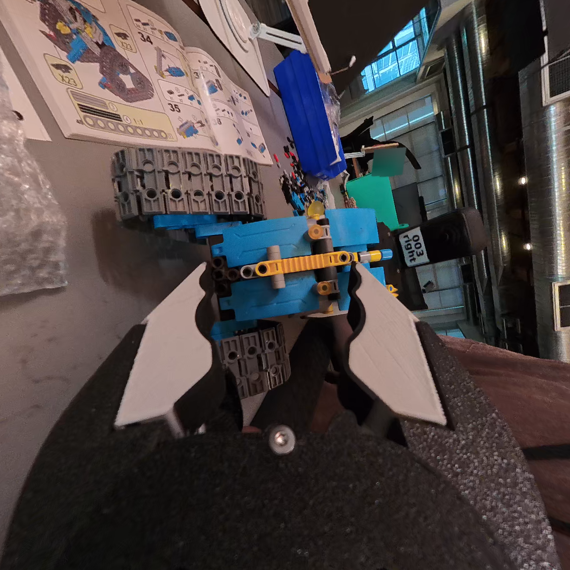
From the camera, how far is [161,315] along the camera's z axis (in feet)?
0.299

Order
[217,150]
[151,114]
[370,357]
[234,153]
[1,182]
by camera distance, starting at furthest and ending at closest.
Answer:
[234,153], [217,150], [151,114], [1,182], [370,357]

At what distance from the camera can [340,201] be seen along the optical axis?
4.095 ft

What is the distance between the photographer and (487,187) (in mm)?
4565

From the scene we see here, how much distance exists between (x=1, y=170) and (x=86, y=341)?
9.3 centimetres

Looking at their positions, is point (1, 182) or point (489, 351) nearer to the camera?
point (1, 182)

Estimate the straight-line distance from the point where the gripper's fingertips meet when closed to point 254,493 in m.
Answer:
0.121

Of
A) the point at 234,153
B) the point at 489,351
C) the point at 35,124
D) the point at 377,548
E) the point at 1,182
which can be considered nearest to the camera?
the point at 377,548

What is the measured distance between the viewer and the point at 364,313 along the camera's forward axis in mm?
95

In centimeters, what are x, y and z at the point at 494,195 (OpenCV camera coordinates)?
(389.4, -167.0, 444.6)

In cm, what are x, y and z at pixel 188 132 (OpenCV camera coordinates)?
(-10.0, -15.8, 24.8)

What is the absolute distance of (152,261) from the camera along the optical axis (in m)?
0.197

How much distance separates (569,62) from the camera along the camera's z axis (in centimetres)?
233.1

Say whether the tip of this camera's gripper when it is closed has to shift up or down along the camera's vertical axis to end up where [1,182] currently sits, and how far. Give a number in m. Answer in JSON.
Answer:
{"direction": "up", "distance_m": 0.030}

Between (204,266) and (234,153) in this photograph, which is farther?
(234,153)

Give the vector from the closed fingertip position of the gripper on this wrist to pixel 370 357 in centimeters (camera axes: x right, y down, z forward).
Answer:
(2.7, 3.7, -7.8)

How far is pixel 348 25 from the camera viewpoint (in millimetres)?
432

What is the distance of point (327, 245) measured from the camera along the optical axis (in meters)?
0.140

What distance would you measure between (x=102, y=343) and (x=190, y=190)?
11.2 cm

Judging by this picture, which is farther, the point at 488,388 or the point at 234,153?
the point at 488,388

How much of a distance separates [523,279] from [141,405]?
660.7 centimetres

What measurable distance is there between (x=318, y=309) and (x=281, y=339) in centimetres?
3.6

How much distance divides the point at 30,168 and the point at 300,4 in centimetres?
43.4

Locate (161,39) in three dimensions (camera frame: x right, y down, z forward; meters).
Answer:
(-0.123, -0.244, 0.238)

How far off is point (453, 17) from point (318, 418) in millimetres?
6835

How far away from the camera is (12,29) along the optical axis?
14.3 centimetres

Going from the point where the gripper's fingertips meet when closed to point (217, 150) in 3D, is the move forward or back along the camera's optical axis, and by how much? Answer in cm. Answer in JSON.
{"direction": "forward", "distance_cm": 13.5}
